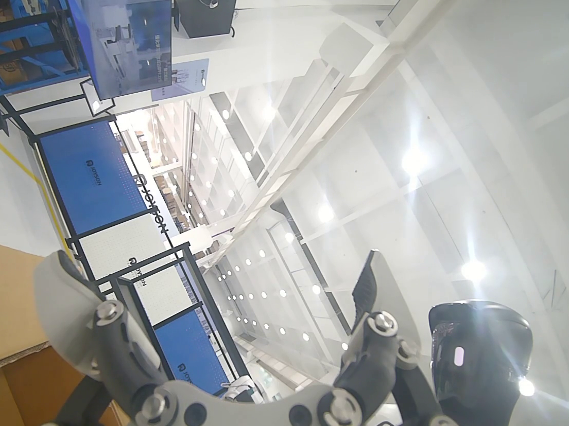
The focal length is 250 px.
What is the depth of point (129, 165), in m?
3.634
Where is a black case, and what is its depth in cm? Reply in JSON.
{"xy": [204, 3], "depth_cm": 263.9}
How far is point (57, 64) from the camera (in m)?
2.275
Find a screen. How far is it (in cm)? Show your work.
Position in the image: (129, 32)
Edge pixels: (78, 33), (170, 33)
Span in the image = 170 - 78 = 92 px
True span ≈ 81.4 cm
Depth = focal length × true span / span in the image = 250 × 81.4 / 92 = 221.2 cm
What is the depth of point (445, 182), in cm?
419.0
